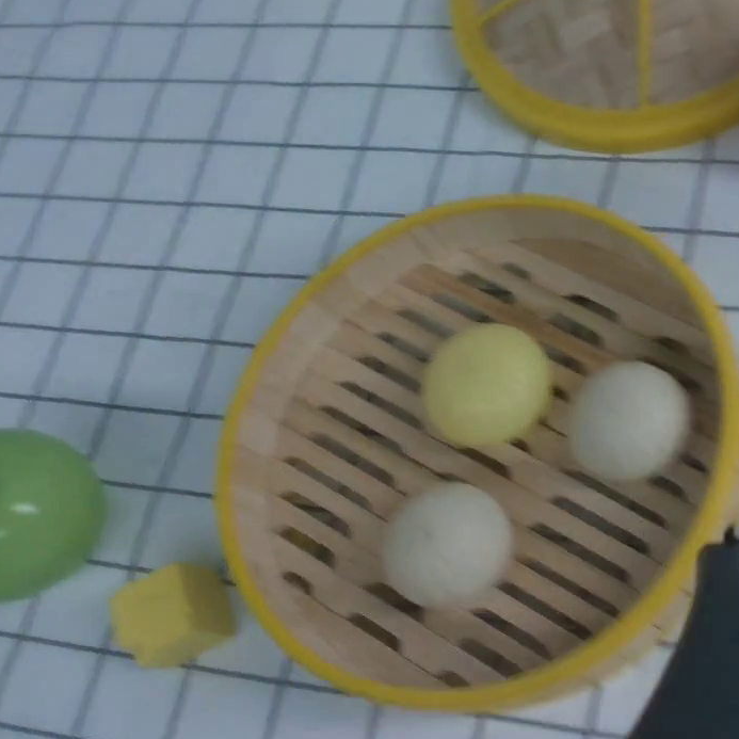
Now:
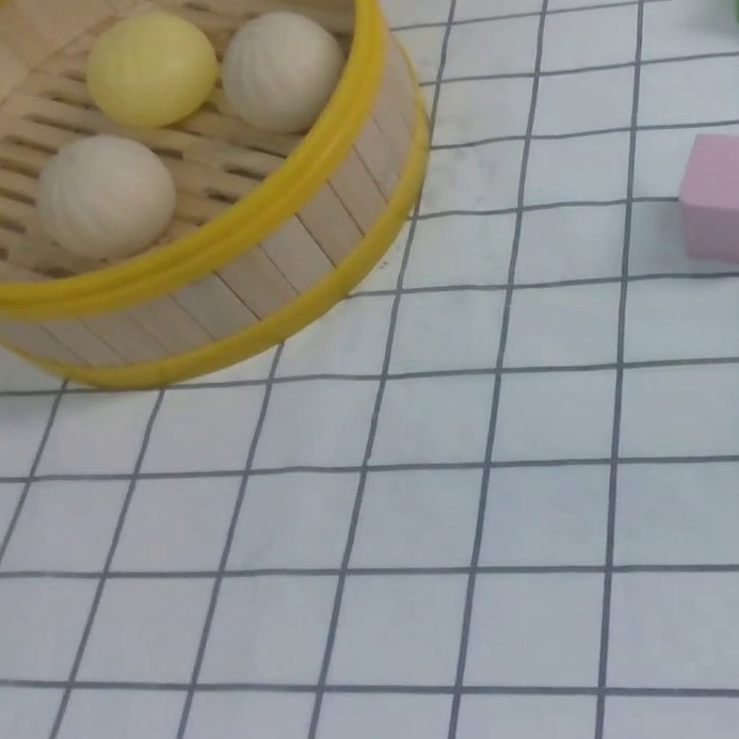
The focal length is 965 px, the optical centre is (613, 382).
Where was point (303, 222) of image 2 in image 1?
[653, 628]
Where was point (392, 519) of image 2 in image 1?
out of view
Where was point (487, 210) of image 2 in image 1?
out of view
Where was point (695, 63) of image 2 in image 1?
out of view
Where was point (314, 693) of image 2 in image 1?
out of view
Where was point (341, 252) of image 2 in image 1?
[673, 623]
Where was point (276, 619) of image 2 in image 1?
out of view
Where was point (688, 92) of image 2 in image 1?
out of view
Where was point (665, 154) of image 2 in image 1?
out of view
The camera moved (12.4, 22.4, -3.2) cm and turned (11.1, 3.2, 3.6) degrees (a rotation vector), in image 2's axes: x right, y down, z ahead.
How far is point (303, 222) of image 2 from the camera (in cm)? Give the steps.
Match in image 1: (653, 628)
Lens distortion: small
Corrected for the turn = (653, 628) rotated by (-11.1, -3.2, -3.6) degrees = (623, 838)
Disparity in y = 838 − 222 = 616 px
Pixels from centre = 838 − 382 = 456 px
Depth = (focal length × move down − pixels from centre × move ahead) / disparity = (965 × 22.4 − 456 × (-3.2)) / 616 = (21616 − (-1459.2)) / 616 = 23075.2 / 616 = 37.5 cm
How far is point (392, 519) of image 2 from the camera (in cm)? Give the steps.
Match in image 1: out of view, so can't triangulate
Estimated depth ≈ 35.5 cm
